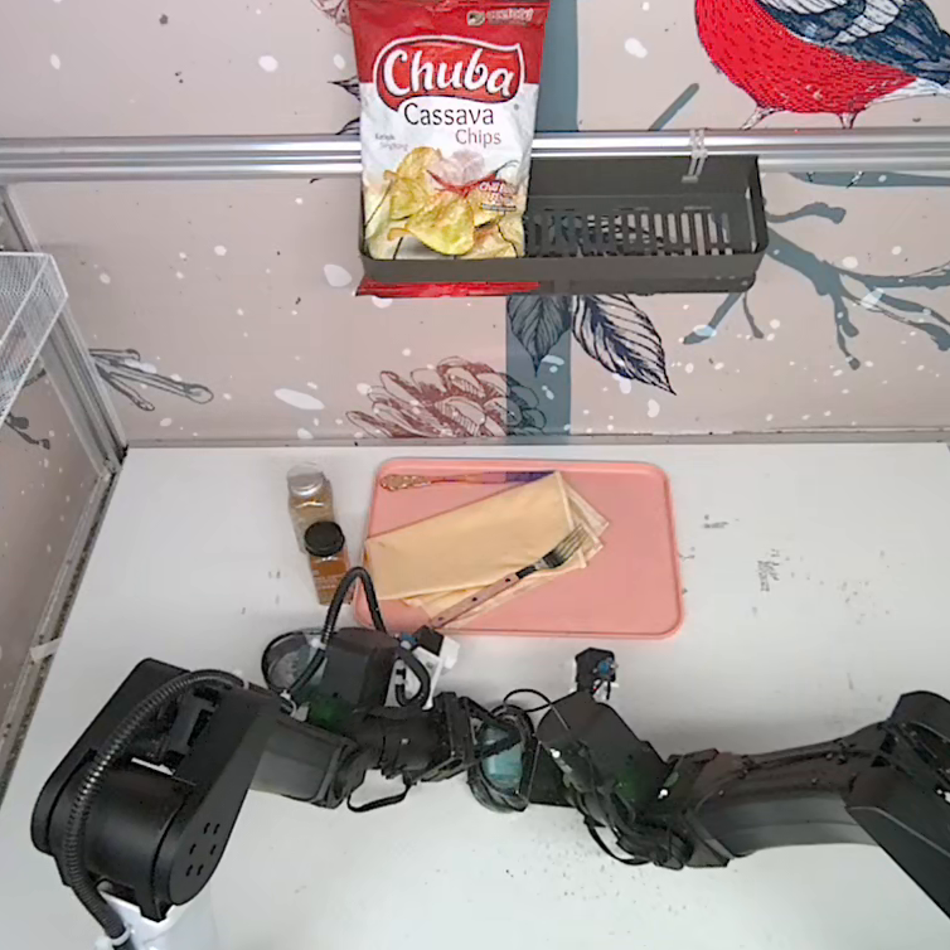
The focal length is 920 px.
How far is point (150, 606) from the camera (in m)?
1.08
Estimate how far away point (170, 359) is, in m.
1.17
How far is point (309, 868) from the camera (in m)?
0.88
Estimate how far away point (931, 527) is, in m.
1.14
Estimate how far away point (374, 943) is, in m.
0.83
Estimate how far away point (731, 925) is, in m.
0.84
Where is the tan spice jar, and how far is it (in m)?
(309, 494), 1.046 m
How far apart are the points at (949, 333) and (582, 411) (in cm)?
47.1
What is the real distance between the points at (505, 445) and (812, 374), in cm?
41.7
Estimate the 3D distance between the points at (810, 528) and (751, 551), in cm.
8.6
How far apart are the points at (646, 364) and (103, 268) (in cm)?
67.4
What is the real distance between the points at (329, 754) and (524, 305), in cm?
62.8
